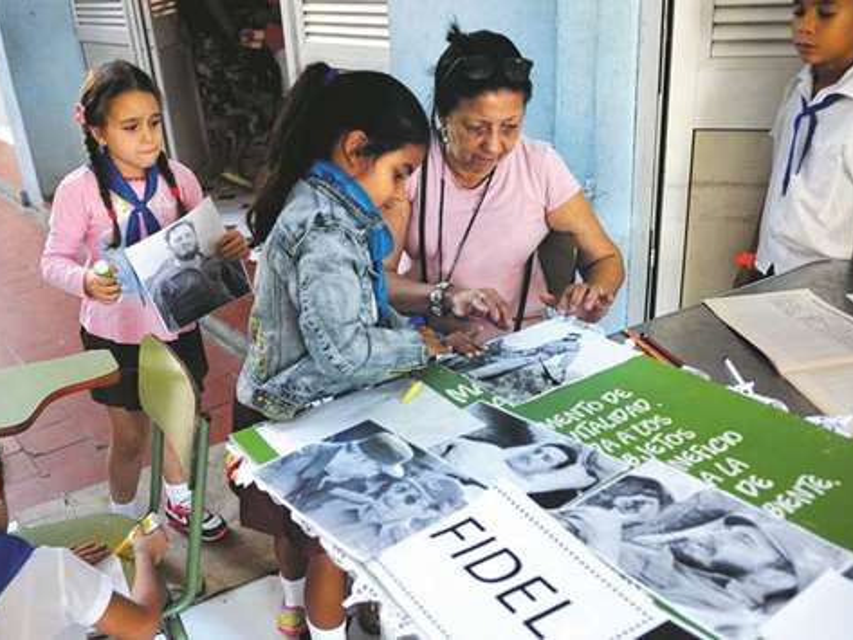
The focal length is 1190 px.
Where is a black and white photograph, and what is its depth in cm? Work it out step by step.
Pixel: (366, 487)
Endpoints: (256, 476), (476, 494)
Apparent size = sqrt((476 - 256)^2 + (494 - 476)^2) = 221 px
Real size: about 27.5 cm
Depth = focal length * real size / apparent size = 1190 * 27.5 / 221 = 148.1 cm
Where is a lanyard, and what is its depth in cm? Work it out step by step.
Pixel: (466, 231)
Endpoints: (440, 280), (495, 168)
Apparent size = sqrt((495 - 440)^2 + (280 - 168)^2) = 125 px
Real size: about 22.2 cm
Depth = focal length * real size / apparent size = 1190 * 22.2 / 125 = 211.3 cm
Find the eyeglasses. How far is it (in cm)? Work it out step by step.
Pixel: (491, 69)
Endpoints: (448, 67), (531, 69)
Apparent size = sqrt((531 - 448)^2 + (69 - 67)^2) = 83 px
Real size: about 13.5 cm
Depth = focal length * real size / apparent size = 1190 * 13.5 / 83 = 193.6 cm
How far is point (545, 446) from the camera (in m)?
1.52
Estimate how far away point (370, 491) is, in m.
1.47
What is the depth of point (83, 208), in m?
2.26
